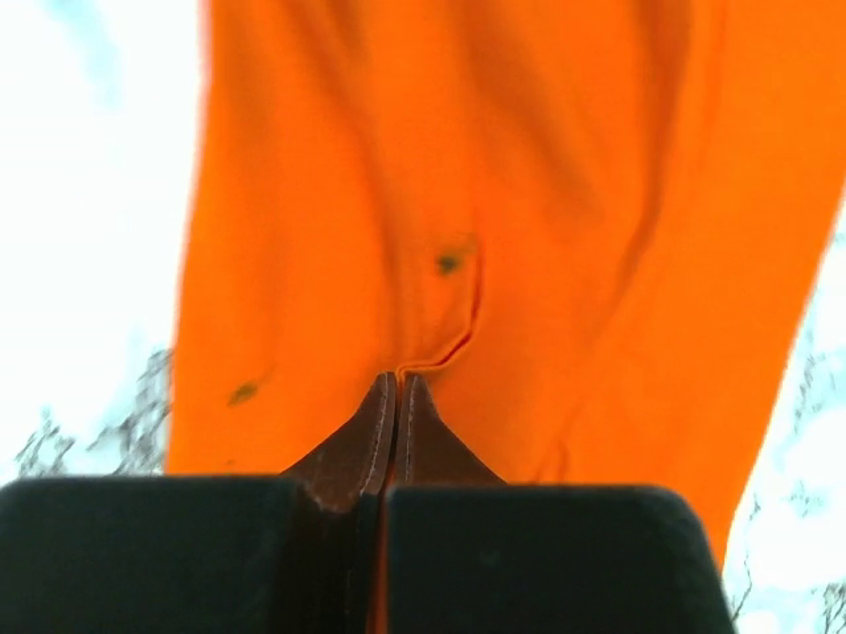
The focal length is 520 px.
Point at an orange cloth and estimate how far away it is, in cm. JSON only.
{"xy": [557, 208], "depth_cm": 17.0}
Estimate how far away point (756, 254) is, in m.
0.17
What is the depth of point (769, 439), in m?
0.19
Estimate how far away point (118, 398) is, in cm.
18.3
